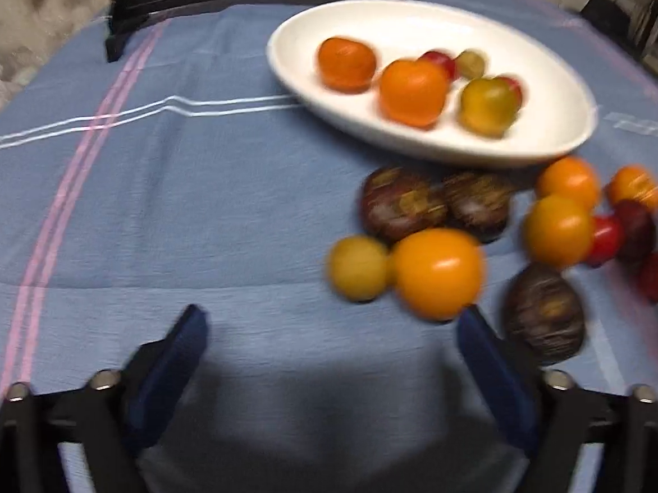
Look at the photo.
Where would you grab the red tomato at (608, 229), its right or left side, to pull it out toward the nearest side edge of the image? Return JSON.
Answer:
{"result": "right"}
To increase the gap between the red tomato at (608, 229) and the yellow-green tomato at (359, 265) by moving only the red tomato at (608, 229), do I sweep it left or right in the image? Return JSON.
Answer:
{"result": "right"}
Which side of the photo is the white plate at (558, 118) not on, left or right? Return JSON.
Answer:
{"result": "left"}
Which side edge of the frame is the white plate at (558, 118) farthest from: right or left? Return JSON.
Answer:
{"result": "left"}
